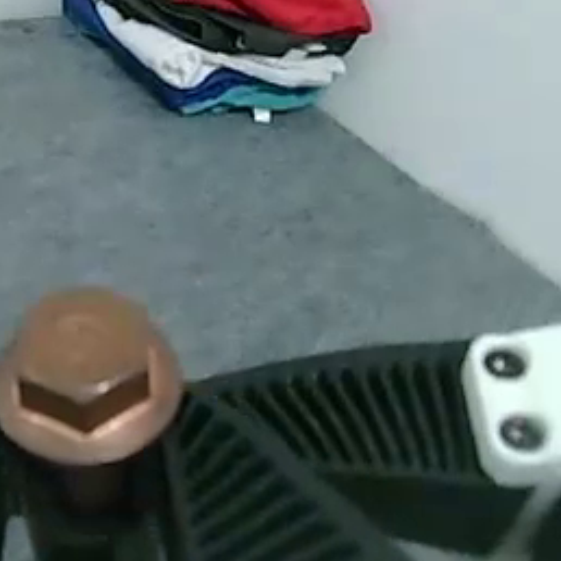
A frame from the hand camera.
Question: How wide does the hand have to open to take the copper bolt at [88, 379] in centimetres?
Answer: 2.1

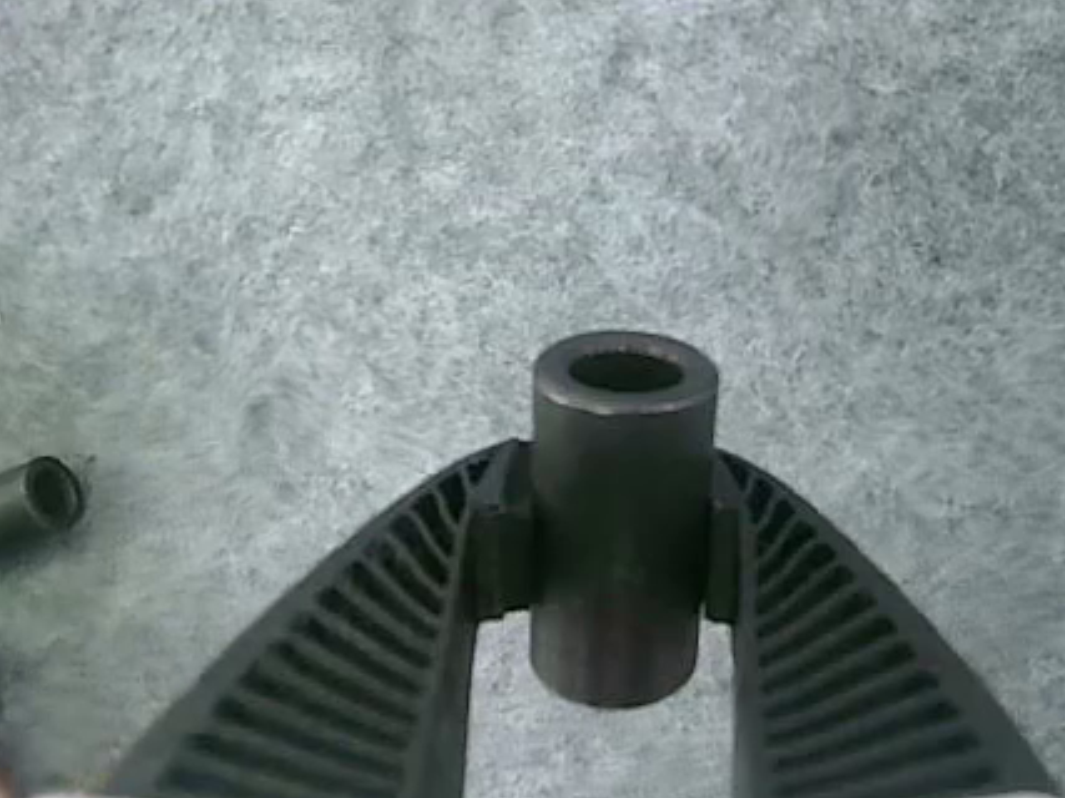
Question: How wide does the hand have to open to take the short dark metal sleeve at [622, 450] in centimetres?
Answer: 1.8

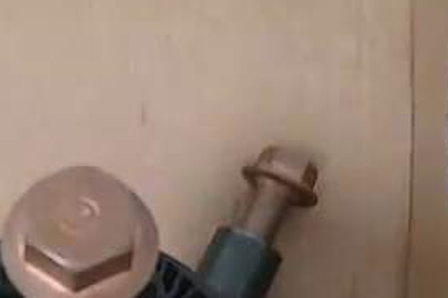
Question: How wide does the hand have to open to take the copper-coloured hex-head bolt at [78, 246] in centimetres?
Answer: 2.2

